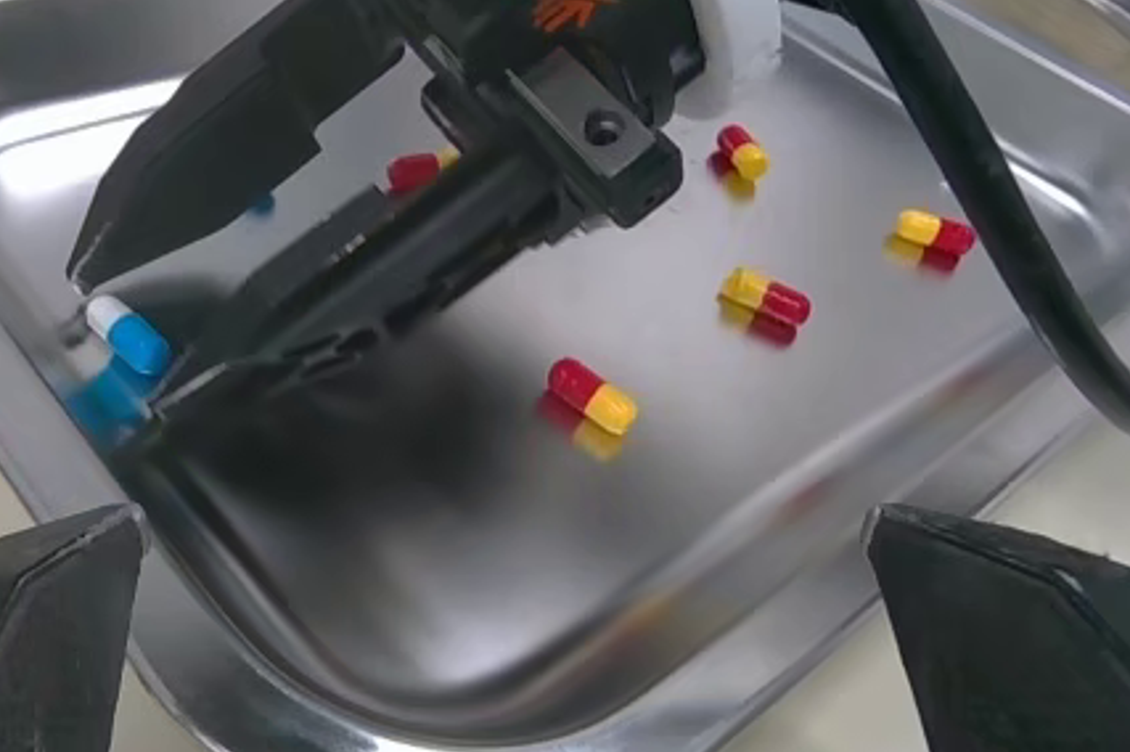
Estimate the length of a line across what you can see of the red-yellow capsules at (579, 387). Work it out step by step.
True size ≈ 1.8 cm
Edge pixels: (551, 368), (632, 423)
Size in the image = √((632 - 551)² + (423 - 368)²) = 98 px
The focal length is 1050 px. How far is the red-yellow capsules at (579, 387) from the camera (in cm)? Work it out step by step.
Distance = focal length · true size / size in the image = 1050 · 1.8 / 98 = 19.3 cm
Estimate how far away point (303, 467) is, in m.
0.175
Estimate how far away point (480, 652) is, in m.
0.157
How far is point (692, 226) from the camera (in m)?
0.246
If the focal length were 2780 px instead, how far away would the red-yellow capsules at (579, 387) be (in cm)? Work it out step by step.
Distance = focal length · true size / size in the image = 2780 · 1.8 / 98 = 51.1 cm
